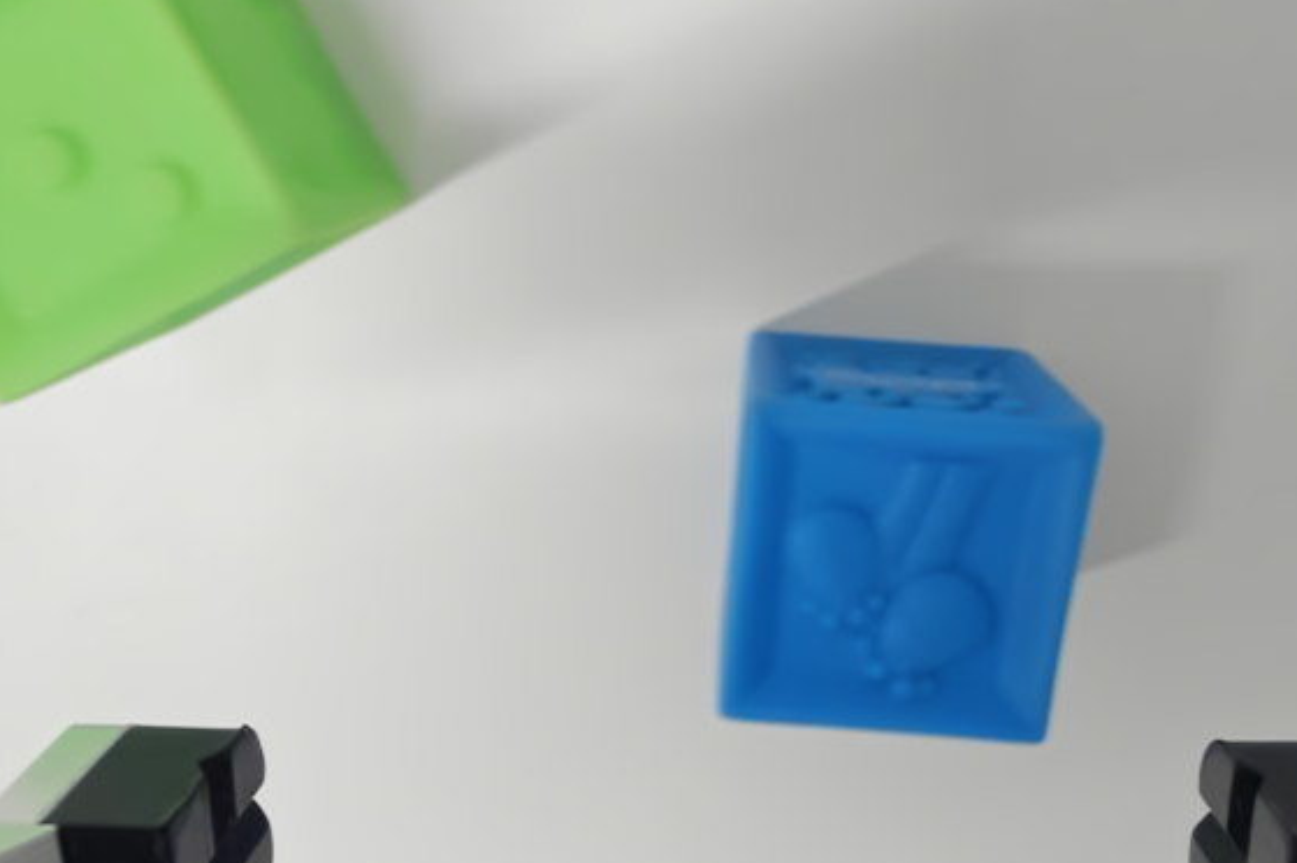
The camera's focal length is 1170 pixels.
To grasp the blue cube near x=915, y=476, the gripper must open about 5 cm.
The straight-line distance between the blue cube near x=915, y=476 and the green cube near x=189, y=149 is 12 cm.
